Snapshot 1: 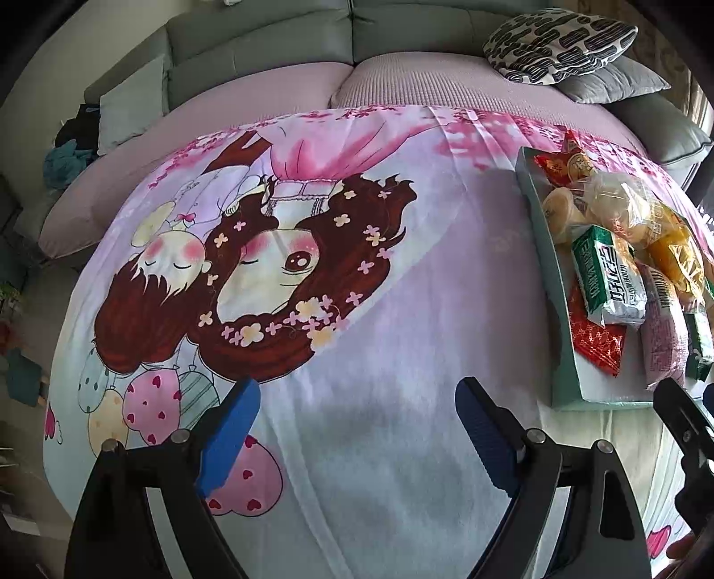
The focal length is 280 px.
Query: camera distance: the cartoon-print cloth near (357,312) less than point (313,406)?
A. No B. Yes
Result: A. No
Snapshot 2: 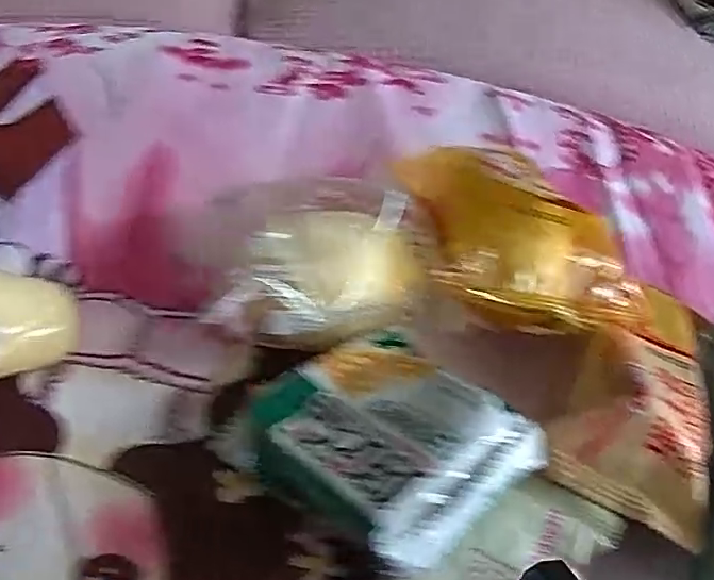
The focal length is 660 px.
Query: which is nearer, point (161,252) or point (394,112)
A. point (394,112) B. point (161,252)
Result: B. point (161,252)
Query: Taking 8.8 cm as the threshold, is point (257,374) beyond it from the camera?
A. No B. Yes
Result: B. Yes
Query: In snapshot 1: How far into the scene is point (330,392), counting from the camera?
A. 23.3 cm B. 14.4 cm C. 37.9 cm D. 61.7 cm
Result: B. 14.4 cm
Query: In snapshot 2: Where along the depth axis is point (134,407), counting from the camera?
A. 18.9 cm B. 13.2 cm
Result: A. 18.9 cm
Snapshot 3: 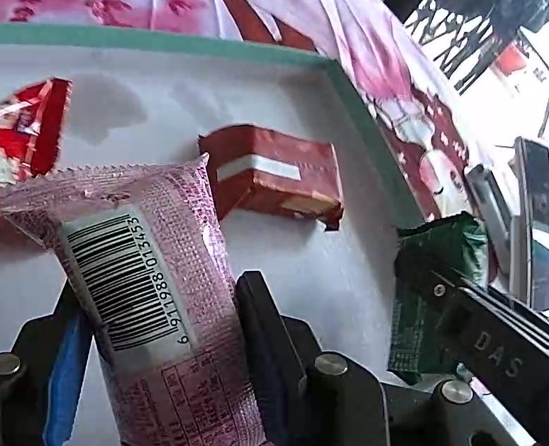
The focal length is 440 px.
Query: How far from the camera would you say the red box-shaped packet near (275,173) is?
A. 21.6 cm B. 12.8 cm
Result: A. 21.6 cm
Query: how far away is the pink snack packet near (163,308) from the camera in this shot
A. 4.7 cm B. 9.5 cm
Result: B. 9.5 cm
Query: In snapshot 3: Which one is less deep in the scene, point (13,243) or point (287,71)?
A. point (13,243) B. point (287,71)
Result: A. point (13,243)
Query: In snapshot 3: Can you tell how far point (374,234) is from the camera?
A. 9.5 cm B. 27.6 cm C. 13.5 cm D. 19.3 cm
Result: B. 27.6 cm
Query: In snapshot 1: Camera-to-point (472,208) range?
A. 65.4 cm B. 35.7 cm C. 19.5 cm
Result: C. 19.5 cm
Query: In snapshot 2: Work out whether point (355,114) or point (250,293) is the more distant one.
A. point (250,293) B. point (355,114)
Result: B. point (355,114)
